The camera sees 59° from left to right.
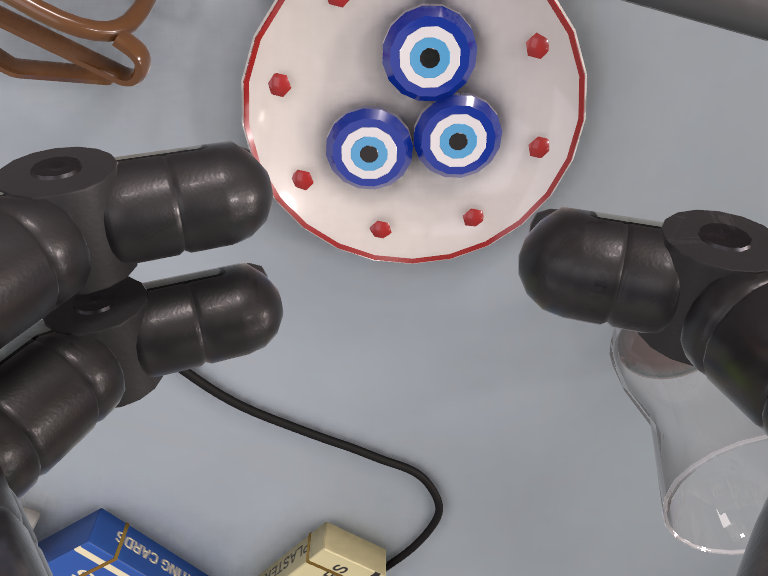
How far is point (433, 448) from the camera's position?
1.022 feet

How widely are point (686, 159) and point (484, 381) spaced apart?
0.12 meters

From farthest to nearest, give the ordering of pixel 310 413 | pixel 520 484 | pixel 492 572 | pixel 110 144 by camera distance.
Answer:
pixel 492 572
pixel 520 484
pixel 310 413
pixel 110 144

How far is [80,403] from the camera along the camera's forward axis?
0.319 ft

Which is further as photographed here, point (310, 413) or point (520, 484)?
point (520, 484)

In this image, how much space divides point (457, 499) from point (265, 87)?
0.735 ft

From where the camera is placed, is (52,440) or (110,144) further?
(110,144)

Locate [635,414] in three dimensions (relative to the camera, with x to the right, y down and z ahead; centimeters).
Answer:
(11.2, 5.6, 29.8)

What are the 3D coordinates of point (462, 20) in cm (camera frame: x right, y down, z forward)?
(2.2, -7.6, 19.1)

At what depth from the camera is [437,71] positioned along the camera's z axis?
0.647 ft

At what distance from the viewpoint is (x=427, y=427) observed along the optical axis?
0.995ft

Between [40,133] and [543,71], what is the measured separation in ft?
0.53

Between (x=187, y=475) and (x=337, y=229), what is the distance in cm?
16.5

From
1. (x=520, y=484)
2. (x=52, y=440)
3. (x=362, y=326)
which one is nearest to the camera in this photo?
(x=52, y=440)

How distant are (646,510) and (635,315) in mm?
275

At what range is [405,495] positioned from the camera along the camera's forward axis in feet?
1.09

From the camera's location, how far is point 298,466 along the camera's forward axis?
31.9 centimetres

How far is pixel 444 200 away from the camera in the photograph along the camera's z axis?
0.23 meters

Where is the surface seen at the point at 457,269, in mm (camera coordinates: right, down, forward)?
(28, -7, 252)

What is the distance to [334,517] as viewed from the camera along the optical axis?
343 mm

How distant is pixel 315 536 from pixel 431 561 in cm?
6.8

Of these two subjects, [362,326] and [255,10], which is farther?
[362,326]

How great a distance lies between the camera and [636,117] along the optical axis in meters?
0.22
